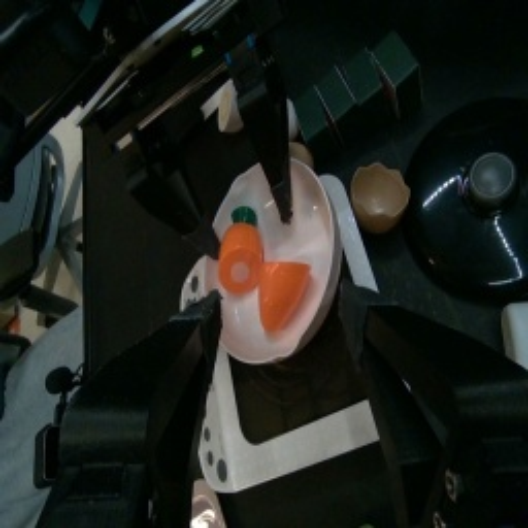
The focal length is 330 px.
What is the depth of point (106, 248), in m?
0.383
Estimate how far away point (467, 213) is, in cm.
19.1
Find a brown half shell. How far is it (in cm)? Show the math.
Location: (378, 194)
Edge pixels: (351, 199), (409, 199)
Size in the image = 409 - 351 = 58 px
Physical size ≈ 3.6 cm
Distance = focal length * physical size / size in the image = 330 * 3.6 / 58 = 20.5 cm
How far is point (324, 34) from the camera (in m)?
0.284
